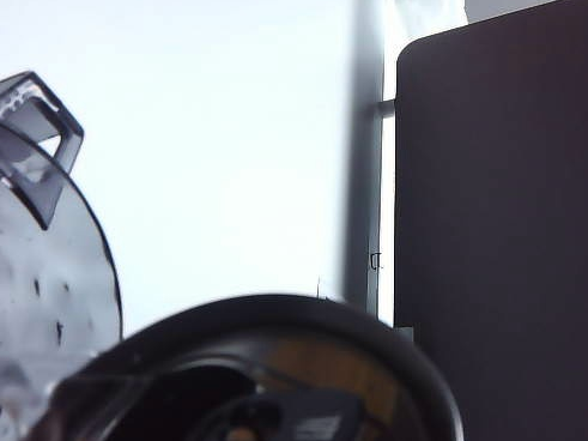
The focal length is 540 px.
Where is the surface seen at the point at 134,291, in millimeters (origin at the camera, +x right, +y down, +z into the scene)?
(-76, 34, 266)

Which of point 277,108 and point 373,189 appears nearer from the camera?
point 277,108

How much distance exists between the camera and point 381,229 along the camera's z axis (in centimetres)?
64.2

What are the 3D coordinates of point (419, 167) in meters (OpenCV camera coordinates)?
(0.146, -0.062, 0.628)

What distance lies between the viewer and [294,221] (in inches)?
17.10

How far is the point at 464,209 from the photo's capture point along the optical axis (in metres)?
0.577

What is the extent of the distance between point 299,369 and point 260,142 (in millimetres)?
335

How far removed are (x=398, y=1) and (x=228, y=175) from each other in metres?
0.643

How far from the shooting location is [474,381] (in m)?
0.489

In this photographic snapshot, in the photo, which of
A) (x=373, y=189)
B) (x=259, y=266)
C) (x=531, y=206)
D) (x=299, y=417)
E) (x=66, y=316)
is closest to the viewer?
(x=299, y=417)

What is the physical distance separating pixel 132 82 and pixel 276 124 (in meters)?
0.159

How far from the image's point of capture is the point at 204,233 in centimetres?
32.4

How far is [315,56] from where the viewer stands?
1.729 ft

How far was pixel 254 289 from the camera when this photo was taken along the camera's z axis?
36.6 cm

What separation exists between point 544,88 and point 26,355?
60.9cm

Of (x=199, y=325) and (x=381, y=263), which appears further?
(x=381, y=263)

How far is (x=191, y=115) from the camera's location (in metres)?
0.328

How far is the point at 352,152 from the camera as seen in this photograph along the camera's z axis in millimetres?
592

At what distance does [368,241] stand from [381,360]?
529 millimetres

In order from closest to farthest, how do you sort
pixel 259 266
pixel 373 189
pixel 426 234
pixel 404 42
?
pixel 259 266, pixel 426 234, pixel 373 189, pixel 404 42

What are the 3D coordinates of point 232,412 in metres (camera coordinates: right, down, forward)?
(-0.008, 0.024, 0.068)

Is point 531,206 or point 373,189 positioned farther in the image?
point 373,189

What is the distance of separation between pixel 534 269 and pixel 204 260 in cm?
34.5
